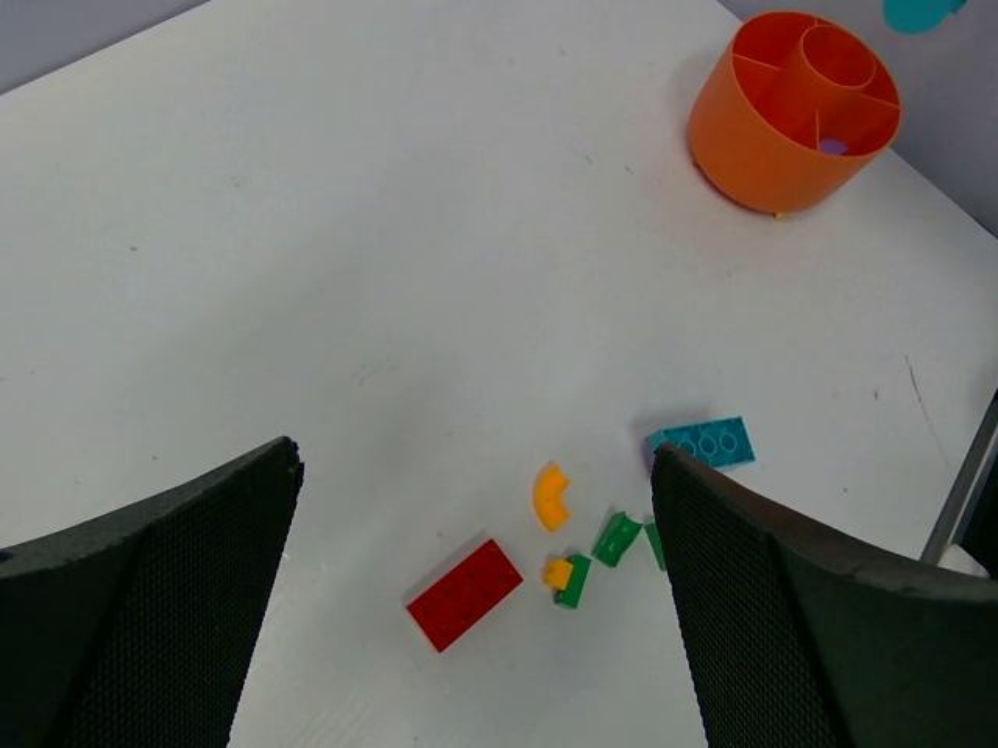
> In the camera's view, shifting the gripper which way, left or right, would widen the sideways gap to the green legos @ [616, 538]?
[1] right
[2] left
[2]
> If the red lego @ [465, 596] should be pushed away from the green legos @ [616, 538], do the fingers go on its left or right side in the camera image?
[1] left
[2] right
[2]
> If the photo were rotated a quarter turn clockwise, would the bowl @ [780, 148] end up nearer the top or bottom?
[1] bottom
[2] top
[1]
> Is the statement 'the orange lego @ [552, 494] is to the right of the gripper, as the camera sees it' false or true?
[1] true
[2] false
[1]
